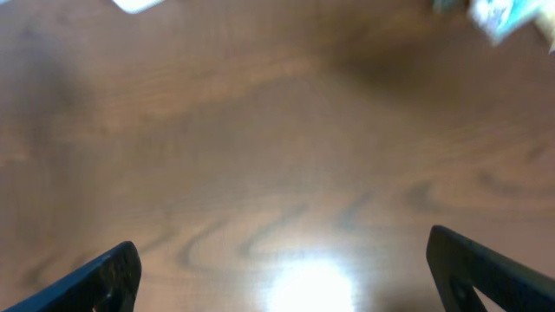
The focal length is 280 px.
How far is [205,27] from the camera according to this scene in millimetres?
448

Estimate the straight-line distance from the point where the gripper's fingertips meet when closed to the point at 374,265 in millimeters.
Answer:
297

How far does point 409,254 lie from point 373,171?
108 millimetres

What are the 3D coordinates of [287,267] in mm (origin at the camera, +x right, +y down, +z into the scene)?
(17, 150, 373)

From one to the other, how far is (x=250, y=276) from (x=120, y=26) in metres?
0.475

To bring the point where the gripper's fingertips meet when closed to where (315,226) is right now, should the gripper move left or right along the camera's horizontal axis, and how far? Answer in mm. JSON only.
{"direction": "right", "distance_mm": 53}

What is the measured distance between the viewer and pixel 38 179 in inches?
19.86

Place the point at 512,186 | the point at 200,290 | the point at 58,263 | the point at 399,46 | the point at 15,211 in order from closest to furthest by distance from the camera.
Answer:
the point at 512,186
the point at 399,46
the point at 200,290
the point at 58,263
the point at 15,211

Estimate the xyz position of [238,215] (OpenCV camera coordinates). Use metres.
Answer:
(-0.051, 0.086, 0.398)

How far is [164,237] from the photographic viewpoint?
0.425m

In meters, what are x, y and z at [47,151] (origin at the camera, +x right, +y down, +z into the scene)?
(-0.414, -0.006, 0.507)

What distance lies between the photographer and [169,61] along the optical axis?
459 millimetres

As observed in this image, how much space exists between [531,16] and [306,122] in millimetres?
289

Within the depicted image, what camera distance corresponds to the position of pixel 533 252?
306 mm

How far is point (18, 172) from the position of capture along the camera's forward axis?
0.519 m

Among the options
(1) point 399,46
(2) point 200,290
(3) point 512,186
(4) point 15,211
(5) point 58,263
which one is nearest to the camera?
(3) point 512,186

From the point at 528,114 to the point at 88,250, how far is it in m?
0.649

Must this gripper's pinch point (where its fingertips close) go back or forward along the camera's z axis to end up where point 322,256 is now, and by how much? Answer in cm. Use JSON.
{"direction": "forward", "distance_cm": 26.8}

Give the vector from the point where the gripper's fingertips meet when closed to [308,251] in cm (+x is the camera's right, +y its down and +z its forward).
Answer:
(4.4, 9.2, 27.3)

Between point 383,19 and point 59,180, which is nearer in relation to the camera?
point 383,19

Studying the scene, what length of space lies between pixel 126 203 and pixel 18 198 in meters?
0.240

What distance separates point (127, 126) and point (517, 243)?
0.558 metres

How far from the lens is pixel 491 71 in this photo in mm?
336

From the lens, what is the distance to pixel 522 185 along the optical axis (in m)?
0.315

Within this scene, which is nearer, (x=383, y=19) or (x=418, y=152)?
(x=418, y=152)

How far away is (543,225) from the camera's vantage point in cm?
30.6

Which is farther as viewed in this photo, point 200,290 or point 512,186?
point 200,290
